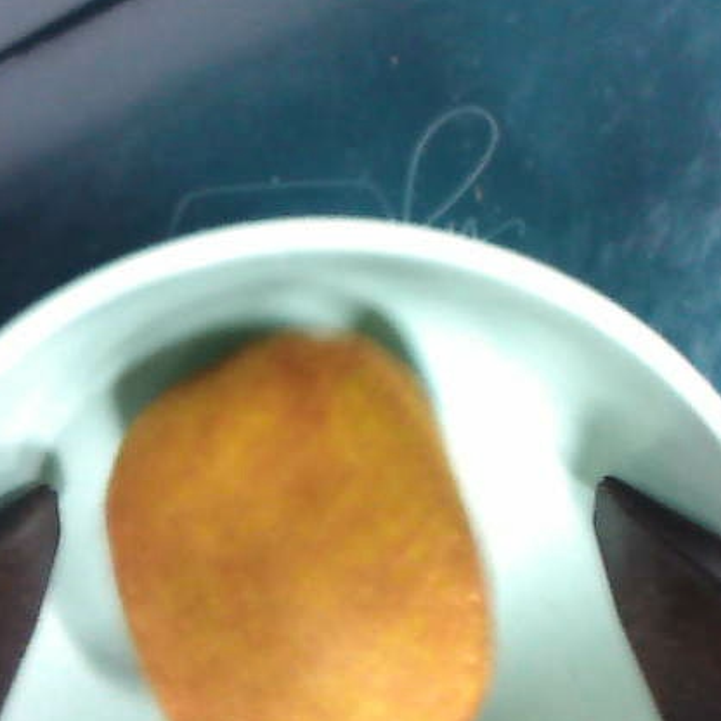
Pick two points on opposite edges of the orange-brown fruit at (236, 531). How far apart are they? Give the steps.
True size ≈ 5.1 cm
Opposite edges: (108, 531), (470, 531)
Size in the image = 470 − 108 = 362 px
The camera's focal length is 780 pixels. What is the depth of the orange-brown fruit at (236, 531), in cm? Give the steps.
Distance from the camera = focal length × true size ÷ size in the image = 780 × 5.1 ÷ 362 = 11.0 cm
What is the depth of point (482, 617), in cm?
10.9
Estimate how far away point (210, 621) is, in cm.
10.4
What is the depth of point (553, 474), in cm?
13.3
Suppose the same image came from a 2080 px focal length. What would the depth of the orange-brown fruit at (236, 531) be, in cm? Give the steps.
Distance from the camera = focal length × true size ÷ size in the image = 2080 × 5.1 ÷ 362 = 29.3 cm
